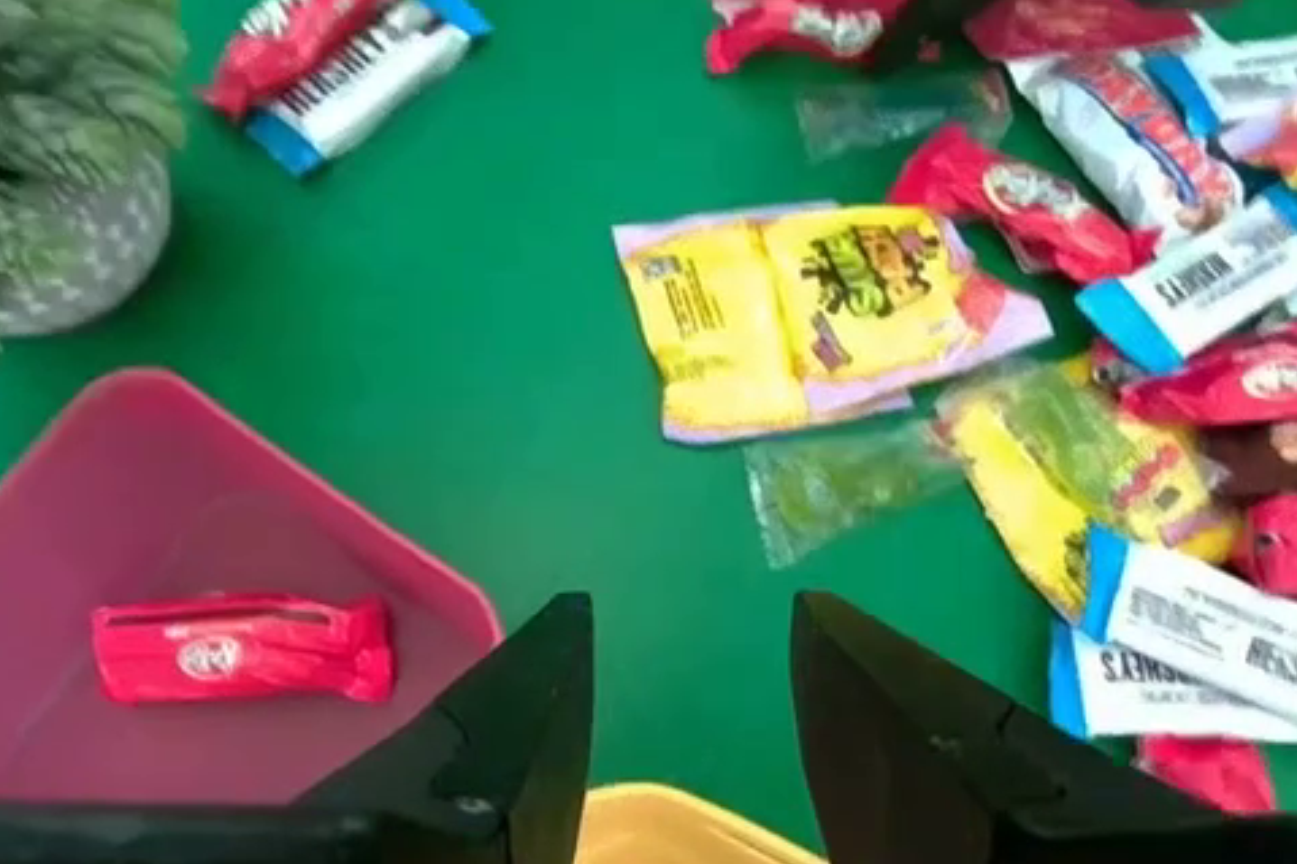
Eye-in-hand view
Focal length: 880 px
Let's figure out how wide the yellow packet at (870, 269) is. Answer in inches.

2.2 inches

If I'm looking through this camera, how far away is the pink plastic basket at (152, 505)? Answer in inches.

10.2 inches

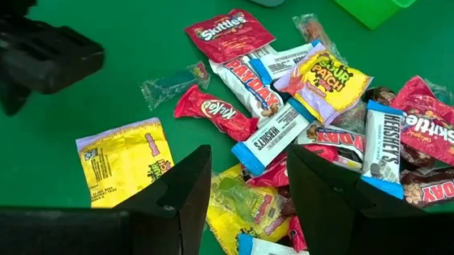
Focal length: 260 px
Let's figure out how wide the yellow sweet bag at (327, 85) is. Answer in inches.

2.8 inches

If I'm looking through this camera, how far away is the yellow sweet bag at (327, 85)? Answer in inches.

10.5 inches

